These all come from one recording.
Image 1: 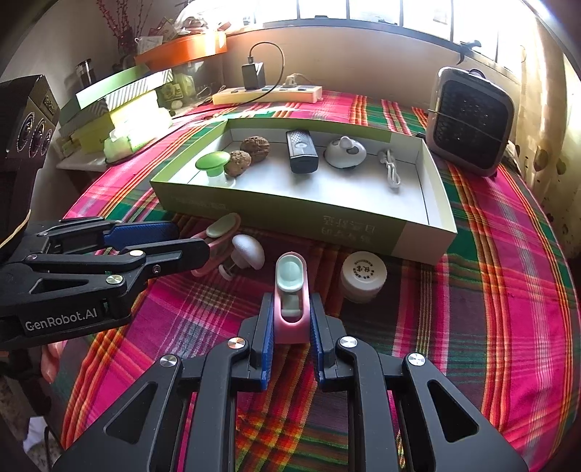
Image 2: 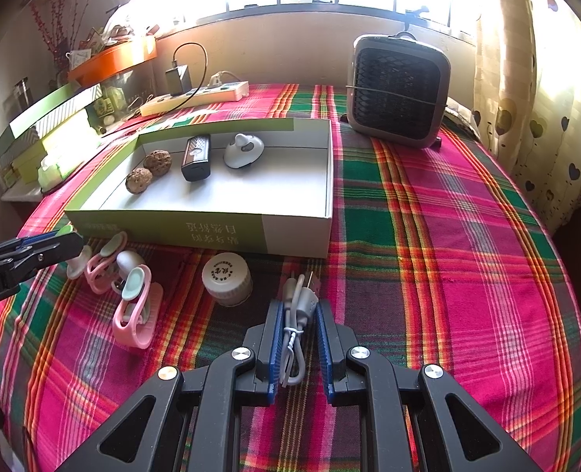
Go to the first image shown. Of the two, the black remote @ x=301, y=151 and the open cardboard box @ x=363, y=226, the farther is the black remote.
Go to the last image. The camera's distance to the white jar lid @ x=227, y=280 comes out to 125 millimetres.
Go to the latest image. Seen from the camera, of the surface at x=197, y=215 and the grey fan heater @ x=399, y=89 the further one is the grey fan heater @ x=399, y=89.
